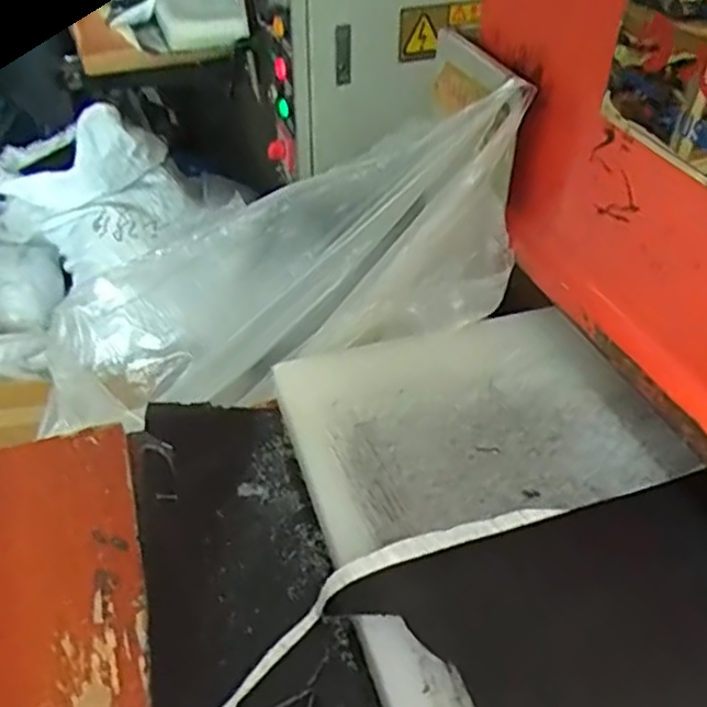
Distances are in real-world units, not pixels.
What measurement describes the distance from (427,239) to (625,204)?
0.175m

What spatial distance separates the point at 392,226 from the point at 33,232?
0.877m

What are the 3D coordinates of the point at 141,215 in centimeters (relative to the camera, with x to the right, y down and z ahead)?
(-37.4, -24.2, 125.2)

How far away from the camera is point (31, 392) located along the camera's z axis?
121.6 centimetres

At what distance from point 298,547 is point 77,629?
161 mm

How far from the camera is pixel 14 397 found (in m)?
1.215

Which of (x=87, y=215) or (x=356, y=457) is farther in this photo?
(x=87, y=215)

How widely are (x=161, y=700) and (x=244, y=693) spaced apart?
5.0 centimetres

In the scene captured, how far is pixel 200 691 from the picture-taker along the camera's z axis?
1.458ft

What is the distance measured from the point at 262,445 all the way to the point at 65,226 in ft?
2.809

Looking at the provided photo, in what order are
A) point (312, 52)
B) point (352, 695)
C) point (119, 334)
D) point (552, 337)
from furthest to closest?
point (312, 52) → point (119, 334) → point (552, 337) → point (352, 695)

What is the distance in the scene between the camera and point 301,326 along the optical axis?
73.9 centimetres

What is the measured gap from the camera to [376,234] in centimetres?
69.7

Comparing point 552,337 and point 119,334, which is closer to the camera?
point 552,337

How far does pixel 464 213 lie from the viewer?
0.633 meters

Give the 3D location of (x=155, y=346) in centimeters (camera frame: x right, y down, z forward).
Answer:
(-23.9, -0.9, 85.9)

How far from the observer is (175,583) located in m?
0.500

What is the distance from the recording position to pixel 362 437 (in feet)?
1.897

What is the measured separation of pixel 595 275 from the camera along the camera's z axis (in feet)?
1.985

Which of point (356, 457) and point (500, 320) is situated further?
point (500, 320)

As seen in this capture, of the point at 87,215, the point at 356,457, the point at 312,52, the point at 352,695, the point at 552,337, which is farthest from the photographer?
the point at 87,215

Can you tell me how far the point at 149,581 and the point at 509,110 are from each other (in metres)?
0.475

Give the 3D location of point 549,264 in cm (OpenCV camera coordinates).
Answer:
(18.2, -8.3, 66.0)
